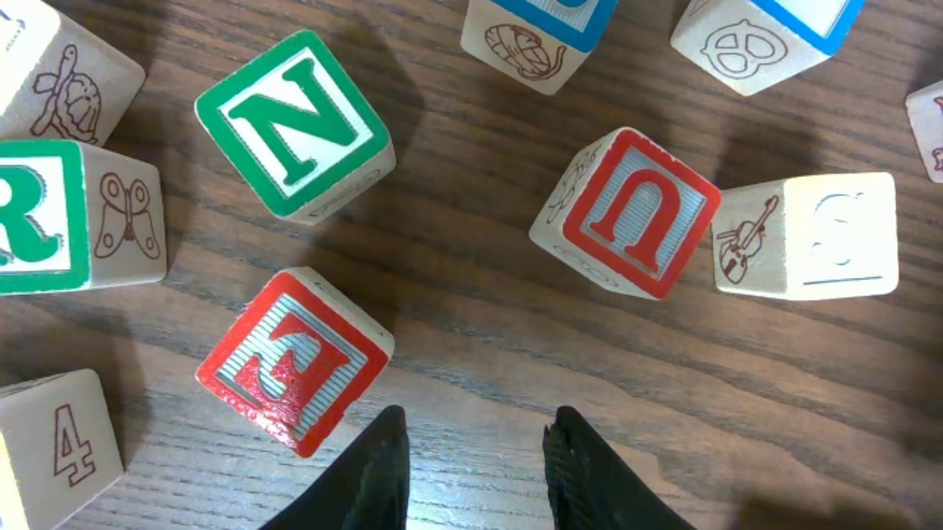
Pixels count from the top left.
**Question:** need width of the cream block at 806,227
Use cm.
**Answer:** It's about 3 cm across.

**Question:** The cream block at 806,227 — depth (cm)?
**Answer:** Estimated at 11 cm.

